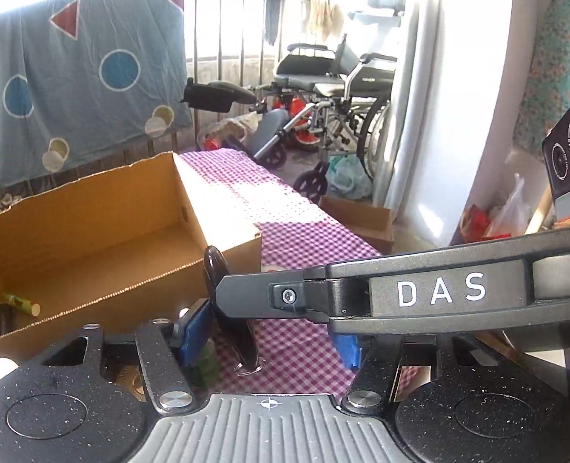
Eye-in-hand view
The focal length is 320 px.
Euclidean distance the wheelchair near (338, 88) to the surface at (148, 53)	3 ft
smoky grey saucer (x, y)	not in frame
depth of the surface at (228, 109)	4 ft
the metal railing near (219, 26) range from camera	5 ft
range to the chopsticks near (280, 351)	no chopsticks in this image
